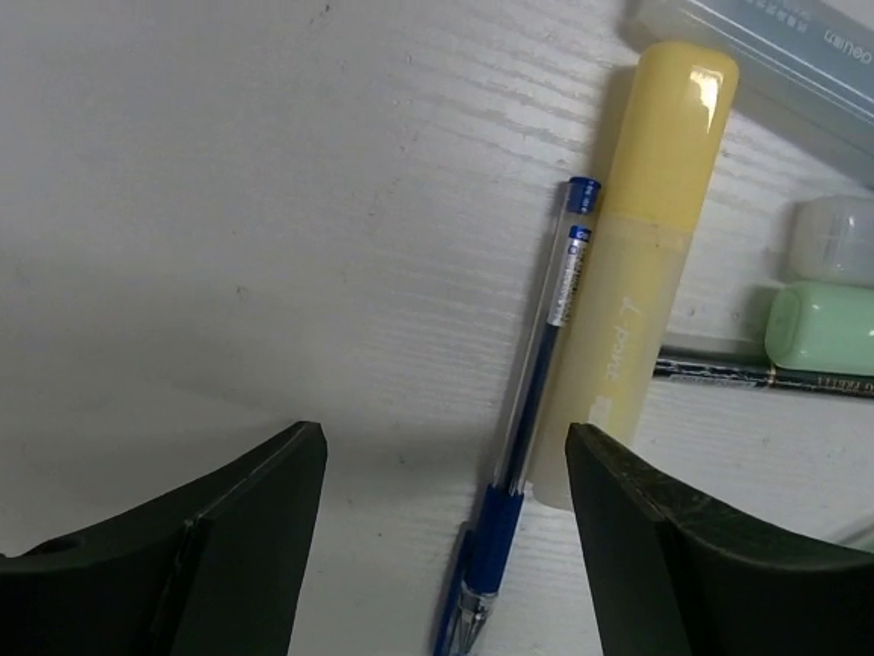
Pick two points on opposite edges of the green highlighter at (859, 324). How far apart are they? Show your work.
Physical size ≈ 2.3 cm
Opposite edges: (854, 373), (863, 287)
Apparent size = √((863 - 854)² + (373 - 287)²) = 86 px
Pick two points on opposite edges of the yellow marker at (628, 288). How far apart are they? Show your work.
Physical size ≈ 12.0 cm
Opposite edges: (567, 508), (696, 45)
Apparent size = √((696 - 567)² + (508 - 45)²) = 481 px
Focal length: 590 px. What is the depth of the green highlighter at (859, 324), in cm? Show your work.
Distance from the camera = focal length × physical size / apparent size = 590 × 2.3 / 86 = 15.8 cm
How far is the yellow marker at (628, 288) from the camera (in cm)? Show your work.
Distance from the camera = focal length × physical size / apparent size = 590 × 12.0 / 481 = 14.7 cm
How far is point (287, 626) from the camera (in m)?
0.120
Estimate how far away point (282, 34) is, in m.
0.134
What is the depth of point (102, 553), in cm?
7.0
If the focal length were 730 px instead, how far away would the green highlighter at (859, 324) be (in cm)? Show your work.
Distance from the camera = focal length × physical size / apparent size = 730 × 2.3 / 86 = 19.5 cm
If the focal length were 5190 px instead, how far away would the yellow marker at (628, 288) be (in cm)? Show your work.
Distance from the camera = focal length × physical size / apparent size = 5190 × 12.0 / 481 = 129.5 cm
